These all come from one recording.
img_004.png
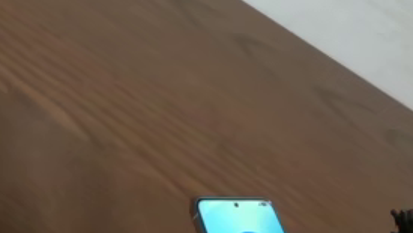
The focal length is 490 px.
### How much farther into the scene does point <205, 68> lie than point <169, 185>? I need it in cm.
12.6

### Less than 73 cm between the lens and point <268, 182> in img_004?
yes

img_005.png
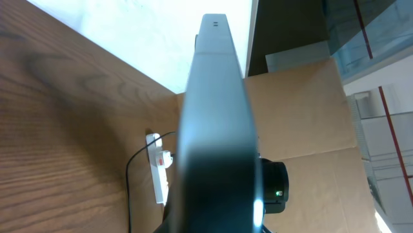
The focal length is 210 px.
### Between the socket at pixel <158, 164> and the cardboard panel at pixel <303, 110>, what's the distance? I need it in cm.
67.0

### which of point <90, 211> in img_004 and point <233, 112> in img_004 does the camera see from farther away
point <233, 112> in img_004

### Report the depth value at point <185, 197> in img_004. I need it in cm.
33.7

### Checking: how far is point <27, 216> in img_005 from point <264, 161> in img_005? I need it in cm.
32.0

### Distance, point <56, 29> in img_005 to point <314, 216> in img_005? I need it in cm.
106.3

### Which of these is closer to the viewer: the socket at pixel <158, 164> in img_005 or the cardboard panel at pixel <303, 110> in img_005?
socket

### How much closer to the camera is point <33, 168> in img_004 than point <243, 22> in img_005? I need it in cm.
24.9

